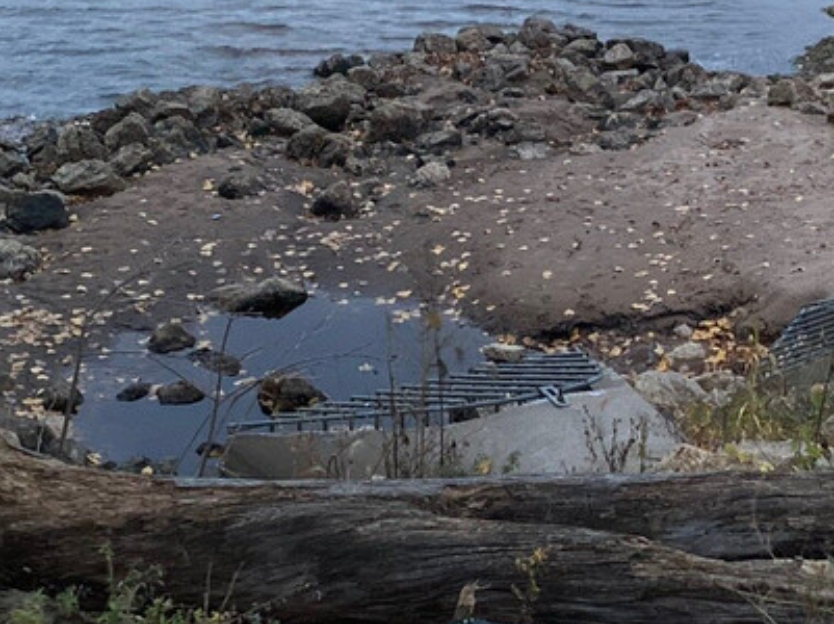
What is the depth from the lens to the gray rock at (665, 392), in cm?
836.7
